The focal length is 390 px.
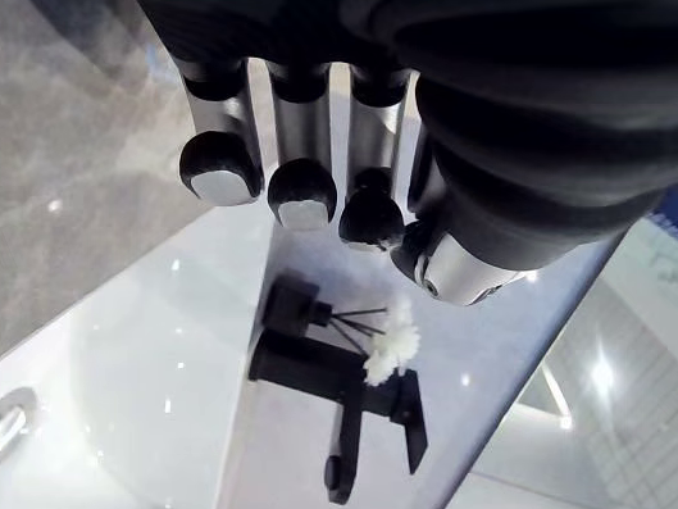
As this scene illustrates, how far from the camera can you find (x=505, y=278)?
91mm

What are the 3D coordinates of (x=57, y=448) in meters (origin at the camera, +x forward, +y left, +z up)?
(0.310, 0.226, -0.155)

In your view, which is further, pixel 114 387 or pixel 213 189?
pixel 114 387

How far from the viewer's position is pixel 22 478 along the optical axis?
0.929ft

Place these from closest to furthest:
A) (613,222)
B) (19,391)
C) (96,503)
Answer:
(613,222), (19,391), (96,503)

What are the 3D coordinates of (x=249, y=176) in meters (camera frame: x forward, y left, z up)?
(0.113, 0.026, 0.023)

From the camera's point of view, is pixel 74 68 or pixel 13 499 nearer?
pixel 74 68

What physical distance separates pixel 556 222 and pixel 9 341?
0.544 ft

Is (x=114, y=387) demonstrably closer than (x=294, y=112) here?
No

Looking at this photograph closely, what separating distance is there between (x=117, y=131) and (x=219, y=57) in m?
0.065

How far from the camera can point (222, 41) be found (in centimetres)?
8.4

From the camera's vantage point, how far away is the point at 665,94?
0.043 m

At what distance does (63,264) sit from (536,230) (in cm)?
15.1

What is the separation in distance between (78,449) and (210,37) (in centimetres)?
37.9

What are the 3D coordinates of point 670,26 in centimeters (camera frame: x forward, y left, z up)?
(4.0, -3.4, 2.4)

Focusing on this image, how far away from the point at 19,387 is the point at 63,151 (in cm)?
22.5

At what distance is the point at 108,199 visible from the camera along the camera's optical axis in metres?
0.145

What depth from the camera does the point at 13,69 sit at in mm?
93

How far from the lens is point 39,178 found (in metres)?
0.114

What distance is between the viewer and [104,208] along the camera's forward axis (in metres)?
0.146

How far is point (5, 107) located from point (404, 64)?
0.320 ft

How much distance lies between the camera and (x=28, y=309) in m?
0.134

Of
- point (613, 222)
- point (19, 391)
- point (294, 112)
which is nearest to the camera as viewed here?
point (613, 222)
